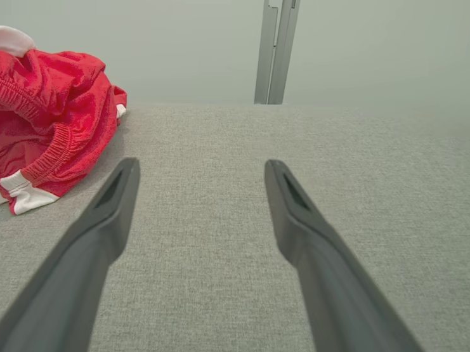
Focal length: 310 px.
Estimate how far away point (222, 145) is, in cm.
35.0
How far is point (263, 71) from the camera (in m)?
0.750
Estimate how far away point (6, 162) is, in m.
0.284
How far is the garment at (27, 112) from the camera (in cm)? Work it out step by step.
True size ~ 15.5 cm
Edge pixels: (1, 26), (54, 200)
Apparent size = sqrt((54 - 1)**2 + (200 - 26)**2) = 182 px
Distance from the camera = focal length * true size / apparent size = 310 * 15.5 / 182 = 26.4 cm
